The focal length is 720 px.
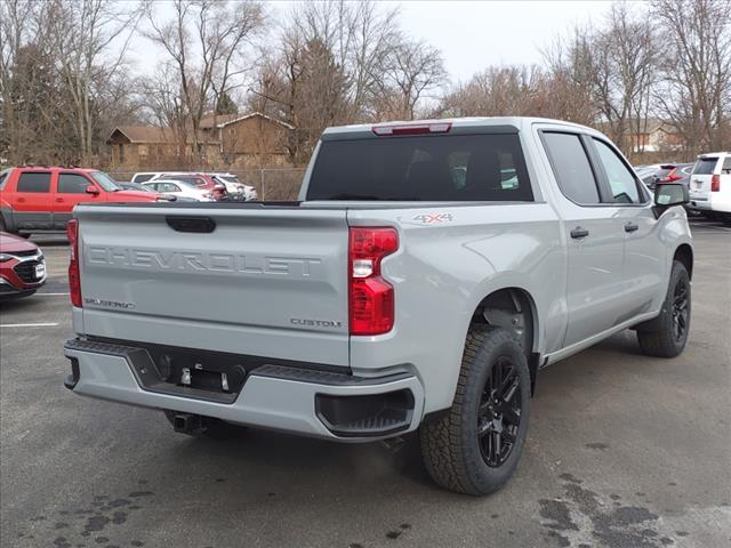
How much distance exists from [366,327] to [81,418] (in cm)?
294

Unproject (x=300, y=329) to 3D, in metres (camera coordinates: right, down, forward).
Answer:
(-0.27, 0.23, 2.96)

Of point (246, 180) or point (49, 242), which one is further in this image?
point (246, 180)

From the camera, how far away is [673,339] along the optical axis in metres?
6.09

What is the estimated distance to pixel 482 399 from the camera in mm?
3545

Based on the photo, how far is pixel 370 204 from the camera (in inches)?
123

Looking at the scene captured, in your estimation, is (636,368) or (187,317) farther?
(636,368)

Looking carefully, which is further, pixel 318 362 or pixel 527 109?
pixel 527 109

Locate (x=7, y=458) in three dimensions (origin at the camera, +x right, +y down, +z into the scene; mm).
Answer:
(-2110, 1087, 4215)

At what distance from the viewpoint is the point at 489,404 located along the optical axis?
3580 millimetres

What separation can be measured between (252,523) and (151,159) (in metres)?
42.0

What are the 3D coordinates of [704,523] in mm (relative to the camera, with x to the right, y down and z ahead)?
(1571, 1158, 3318)

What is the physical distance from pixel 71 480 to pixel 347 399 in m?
1.95

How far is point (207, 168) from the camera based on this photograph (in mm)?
40469

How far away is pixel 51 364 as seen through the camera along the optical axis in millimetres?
6344

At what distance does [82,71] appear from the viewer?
4562 centimetres

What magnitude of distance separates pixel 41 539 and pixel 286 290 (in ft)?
5.42

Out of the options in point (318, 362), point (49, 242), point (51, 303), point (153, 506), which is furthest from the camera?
point (49, 242)

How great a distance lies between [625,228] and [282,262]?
2.96m

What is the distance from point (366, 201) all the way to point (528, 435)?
5.91 feet

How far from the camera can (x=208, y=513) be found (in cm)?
348

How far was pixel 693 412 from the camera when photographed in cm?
483

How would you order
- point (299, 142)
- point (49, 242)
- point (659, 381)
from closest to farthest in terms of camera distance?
point (659, 381) → point (49, 242) → point (299, 142)
